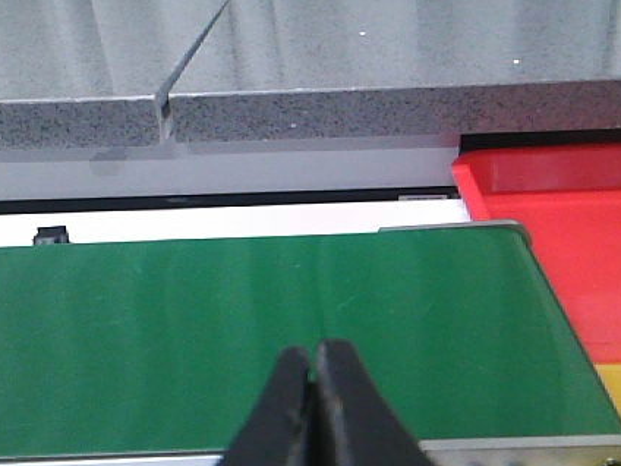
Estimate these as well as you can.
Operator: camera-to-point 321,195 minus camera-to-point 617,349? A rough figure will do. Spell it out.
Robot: Two hundred twenty-five millimetres.
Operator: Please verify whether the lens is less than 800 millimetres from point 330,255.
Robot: Yep.
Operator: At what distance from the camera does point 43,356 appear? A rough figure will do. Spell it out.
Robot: Three hundred five millimetres.
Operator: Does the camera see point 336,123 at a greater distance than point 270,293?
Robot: Yep.
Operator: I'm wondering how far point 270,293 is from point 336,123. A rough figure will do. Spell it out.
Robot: Two hundred twenty-one millimetres.
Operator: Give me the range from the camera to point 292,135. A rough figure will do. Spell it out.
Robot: Five hundred thirty-one millimetres.
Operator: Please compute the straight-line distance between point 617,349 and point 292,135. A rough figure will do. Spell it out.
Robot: Two hundred seventy-four millimetres.
